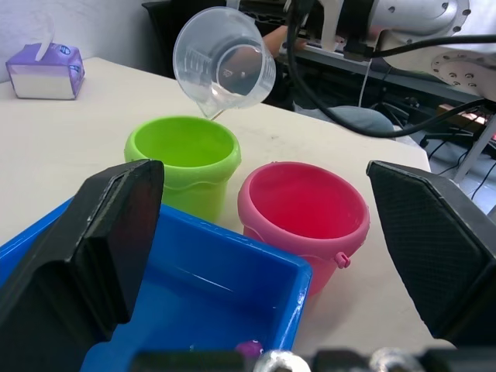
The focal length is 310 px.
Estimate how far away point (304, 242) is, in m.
0.230
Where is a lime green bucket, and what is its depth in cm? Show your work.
Position in the image: (194, 189)
Edge pixels: (128, 139), (229, 178)
Apparent span = sqrt((229 - 128)^2 + (178 - 139)^2) = 108 px
True span: about 10.4 cm
Distance = focal length * true span / apparent span = 310 * 10.4 / 108 = 29.9 cm
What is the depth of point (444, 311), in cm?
6.4
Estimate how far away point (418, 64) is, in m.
0.272
